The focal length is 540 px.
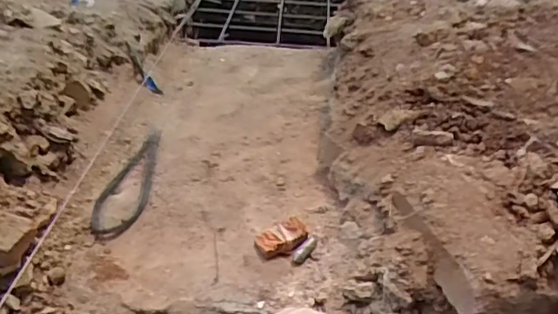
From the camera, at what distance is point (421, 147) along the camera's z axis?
3.800ft

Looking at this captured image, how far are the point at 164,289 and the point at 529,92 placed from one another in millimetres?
926

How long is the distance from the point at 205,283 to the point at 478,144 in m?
0.634

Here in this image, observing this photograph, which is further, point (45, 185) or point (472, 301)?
point (45, 185)

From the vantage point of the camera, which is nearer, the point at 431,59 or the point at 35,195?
the point at 35,195

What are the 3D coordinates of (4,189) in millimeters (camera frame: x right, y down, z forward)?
(-545, 65, 1071)

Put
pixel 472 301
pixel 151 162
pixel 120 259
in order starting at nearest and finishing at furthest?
pixel 472 301
pixel 120 259
pixel 151 162

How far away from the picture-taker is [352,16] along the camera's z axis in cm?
204.2

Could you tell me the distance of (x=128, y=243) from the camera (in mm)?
1117

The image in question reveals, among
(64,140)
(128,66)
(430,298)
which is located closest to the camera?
(430,298)

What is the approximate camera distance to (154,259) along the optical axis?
1094mm

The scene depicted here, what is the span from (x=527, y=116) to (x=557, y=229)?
1.153 feet

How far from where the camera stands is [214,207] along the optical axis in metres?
1.225

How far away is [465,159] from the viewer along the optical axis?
1117mm

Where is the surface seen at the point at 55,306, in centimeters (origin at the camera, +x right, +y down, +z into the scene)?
(-41.7, 27.9, 100.7)

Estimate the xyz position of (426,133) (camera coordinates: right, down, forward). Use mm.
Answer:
(324, -52, 1186)

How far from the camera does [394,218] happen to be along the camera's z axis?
1.059 metres

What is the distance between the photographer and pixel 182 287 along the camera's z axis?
103.8cm

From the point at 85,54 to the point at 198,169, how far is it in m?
0.520

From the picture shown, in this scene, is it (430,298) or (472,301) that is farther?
(430,298)

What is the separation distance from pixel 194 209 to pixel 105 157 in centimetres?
30.4

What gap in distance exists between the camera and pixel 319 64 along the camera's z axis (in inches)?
85.03

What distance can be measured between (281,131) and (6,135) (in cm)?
75.3
